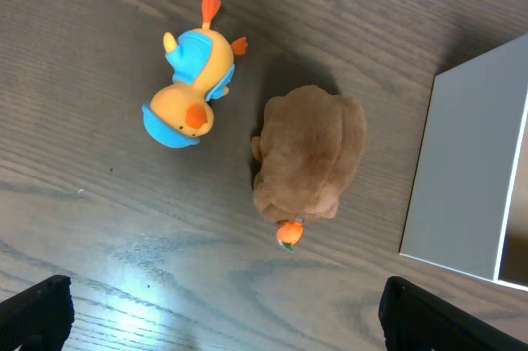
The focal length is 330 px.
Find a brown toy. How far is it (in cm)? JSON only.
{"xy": [309, 144], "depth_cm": 22.5}
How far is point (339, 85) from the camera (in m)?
0.32
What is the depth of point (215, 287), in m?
0.30
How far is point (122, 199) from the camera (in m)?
0.29
